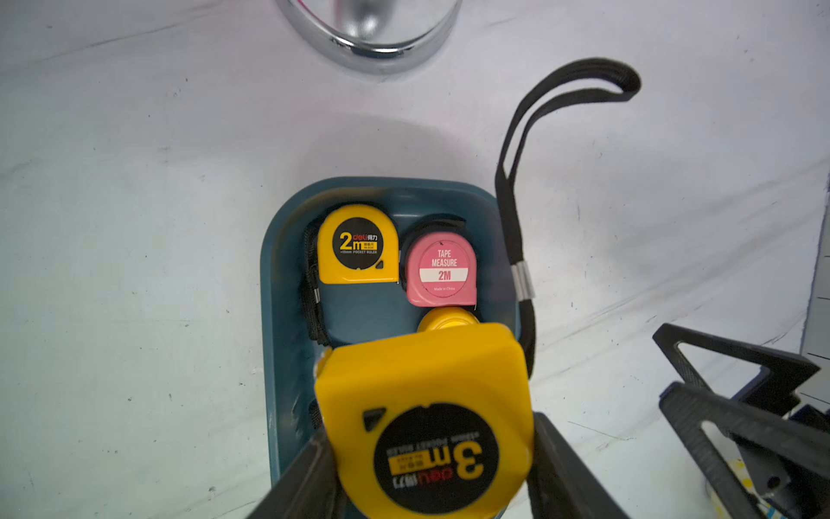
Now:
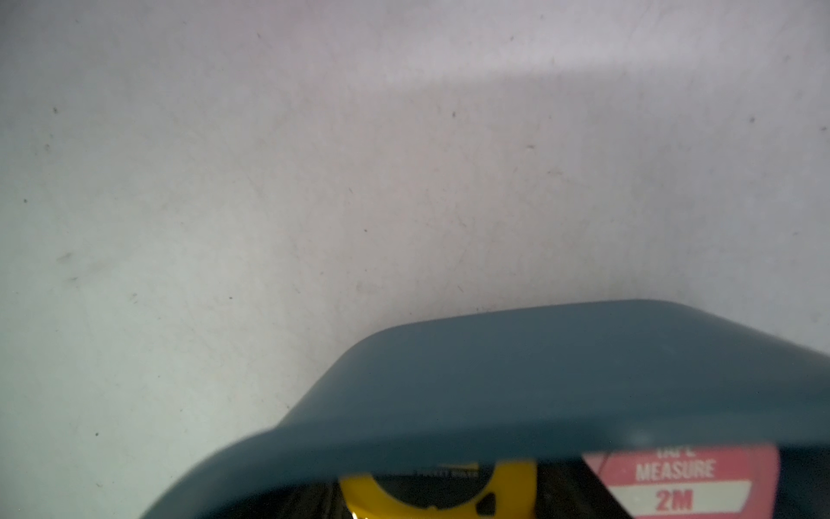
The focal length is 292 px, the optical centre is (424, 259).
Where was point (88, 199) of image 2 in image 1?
[195, 122]
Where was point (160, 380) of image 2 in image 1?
[206, 220]
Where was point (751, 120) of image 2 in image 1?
[465, 151]
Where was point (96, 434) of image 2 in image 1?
[150, 250]
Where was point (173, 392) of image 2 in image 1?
[212, 228]
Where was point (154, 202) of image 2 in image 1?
[232, 131]
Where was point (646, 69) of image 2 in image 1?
[434, 128]
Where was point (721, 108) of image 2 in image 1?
[456, 145]
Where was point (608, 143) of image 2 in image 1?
[423, 149]
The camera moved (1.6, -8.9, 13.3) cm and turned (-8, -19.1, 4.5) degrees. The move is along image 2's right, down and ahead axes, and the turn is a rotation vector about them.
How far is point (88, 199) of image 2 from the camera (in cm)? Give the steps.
Same point in image 1: (195, 122)
Lens distortion: small
Corrected for the turn = (195, 122) rotated by (8, 19.1, -4.5) degrees = (305, 113)
Shift in x = 305 - 88 = 217 px
Pixels from centre = 305 - 424 = -119 px
Depth = (focal length × move right - pixels from centre × move ahead) / shift = (292 × 1.6 - (-119) × 13.3) / 217 = (467.2 - (-1582.7)) / 217 = 2049.9 / 217 = 9.4 cm
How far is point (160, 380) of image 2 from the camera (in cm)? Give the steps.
Same point in image 1: (206, 220)
Lens distortion: small
Corrected for the turn = (206, 220) rotated by (8, 19.1, -4.5) degrees = (325, 199)
Shift in y = 199 - 380 = -181 px
Pixels from centre = 199 - 259 = -60 px
Depth = (focal length × move down - pixels from centre × move ahead) / shift = (292 × (-8.9) - (-60) × 13.3) / (-181) = (-2598.8 - (-798)) / (-181) = -1800.8 / (-181) = 9.9 cm
